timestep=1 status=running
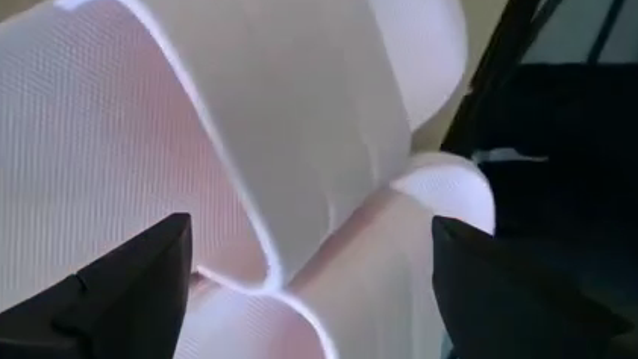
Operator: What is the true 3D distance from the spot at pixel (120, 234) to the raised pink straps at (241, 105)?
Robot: 7 centimetres
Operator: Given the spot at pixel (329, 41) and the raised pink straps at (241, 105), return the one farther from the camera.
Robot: the spot at pixel (329, 41)
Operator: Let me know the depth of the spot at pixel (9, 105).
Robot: 13 centimetres
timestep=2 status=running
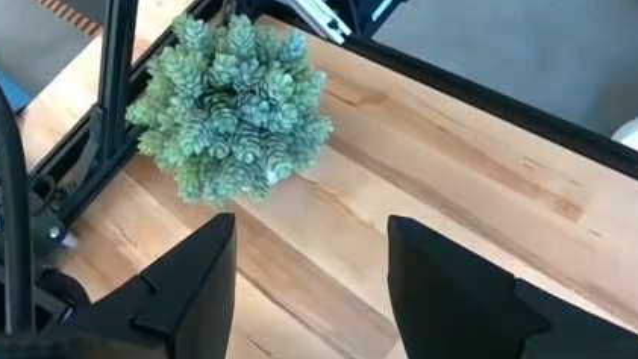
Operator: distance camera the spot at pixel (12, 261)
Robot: 15 centimetres
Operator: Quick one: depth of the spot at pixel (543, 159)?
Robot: 38 centimetres
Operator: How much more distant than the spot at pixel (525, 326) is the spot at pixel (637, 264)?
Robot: 27 centimetres
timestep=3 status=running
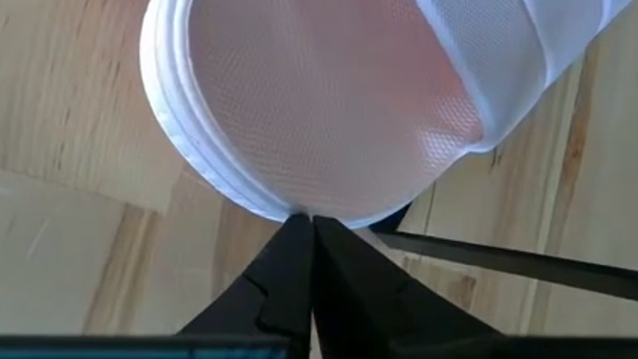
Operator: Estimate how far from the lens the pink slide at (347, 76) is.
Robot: 13 centimetres
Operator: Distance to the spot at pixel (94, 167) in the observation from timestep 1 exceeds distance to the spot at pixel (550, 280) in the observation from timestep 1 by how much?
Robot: 7 centimetres
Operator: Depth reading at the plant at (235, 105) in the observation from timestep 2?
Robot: 32 centimetres
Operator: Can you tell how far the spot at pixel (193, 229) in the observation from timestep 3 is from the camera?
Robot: 13 centimetres
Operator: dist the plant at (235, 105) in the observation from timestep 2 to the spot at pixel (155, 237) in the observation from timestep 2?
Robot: 17 centimetres
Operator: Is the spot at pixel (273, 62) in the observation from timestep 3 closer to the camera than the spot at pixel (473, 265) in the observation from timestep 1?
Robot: no
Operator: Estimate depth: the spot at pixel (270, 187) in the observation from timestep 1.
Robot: 12 centimetres
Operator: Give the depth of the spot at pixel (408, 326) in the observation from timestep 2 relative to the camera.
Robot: 10 centimetres
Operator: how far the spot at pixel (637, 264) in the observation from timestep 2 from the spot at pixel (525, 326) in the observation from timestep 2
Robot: 32 centimetres
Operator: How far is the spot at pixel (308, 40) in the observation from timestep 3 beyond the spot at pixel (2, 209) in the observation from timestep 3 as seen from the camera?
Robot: 2 centimetres
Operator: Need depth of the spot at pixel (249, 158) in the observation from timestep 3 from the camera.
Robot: 11 centimetres
